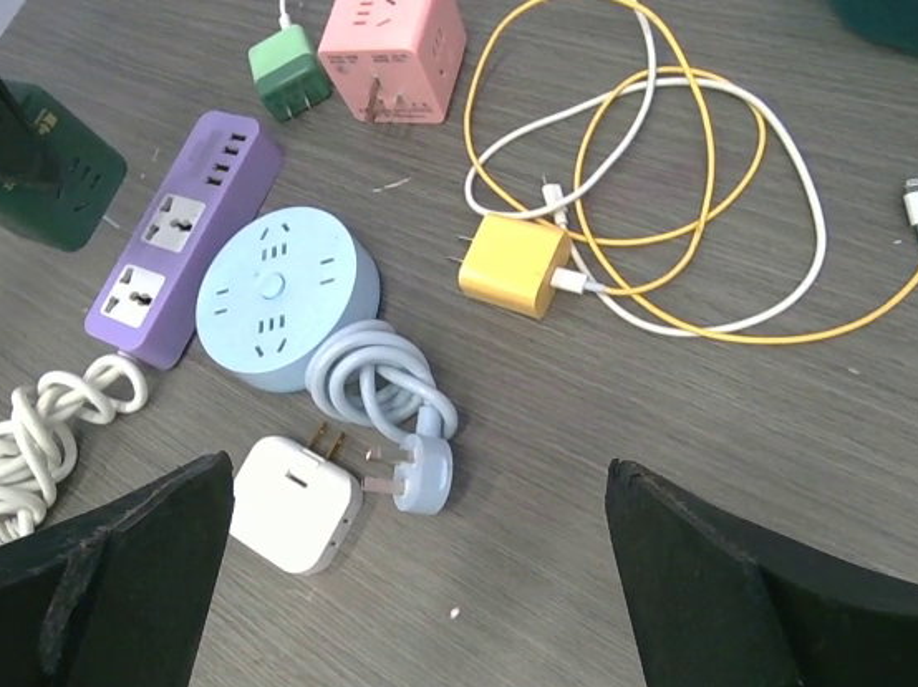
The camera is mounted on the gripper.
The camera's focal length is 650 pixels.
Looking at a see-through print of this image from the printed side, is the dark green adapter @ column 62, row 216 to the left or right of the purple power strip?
left

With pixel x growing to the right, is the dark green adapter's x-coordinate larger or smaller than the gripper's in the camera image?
smaller

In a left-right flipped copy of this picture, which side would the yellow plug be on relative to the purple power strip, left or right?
left

